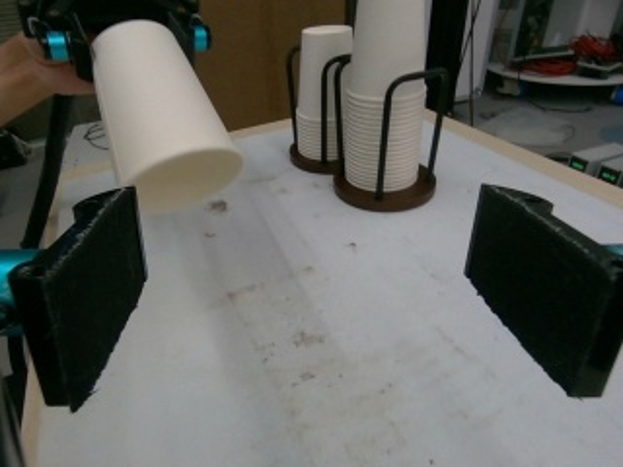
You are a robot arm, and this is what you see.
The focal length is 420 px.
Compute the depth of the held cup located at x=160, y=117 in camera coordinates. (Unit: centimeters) 19.5 centimeters
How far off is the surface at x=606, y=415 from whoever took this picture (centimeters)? 24.4 centimeters
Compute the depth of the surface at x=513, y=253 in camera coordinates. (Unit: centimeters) 9.4 centimeters
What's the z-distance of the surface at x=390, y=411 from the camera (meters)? 0.248 meters
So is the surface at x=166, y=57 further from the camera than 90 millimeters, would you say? yes
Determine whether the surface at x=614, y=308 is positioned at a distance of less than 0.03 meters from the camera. no
